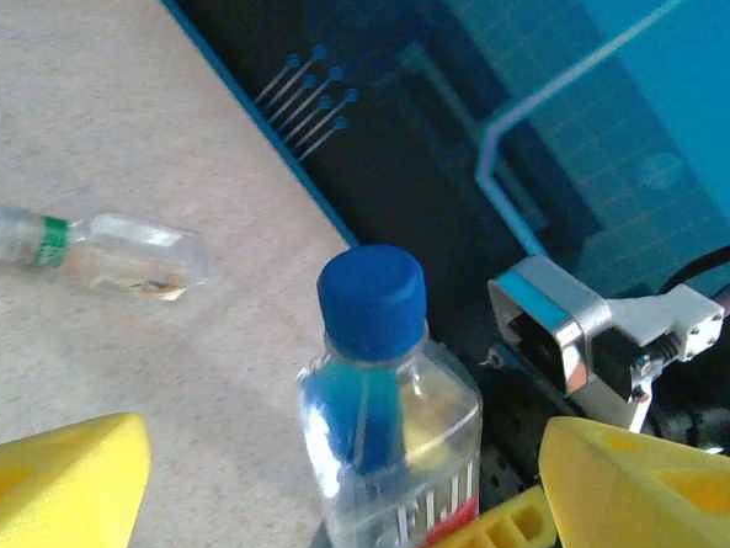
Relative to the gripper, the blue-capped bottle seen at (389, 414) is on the right.
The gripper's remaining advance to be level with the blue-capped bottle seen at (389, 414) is 37 millimeters.
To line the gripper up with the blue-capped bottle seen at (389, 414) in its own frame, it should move 14 millimeters right and 29 millimeters down.
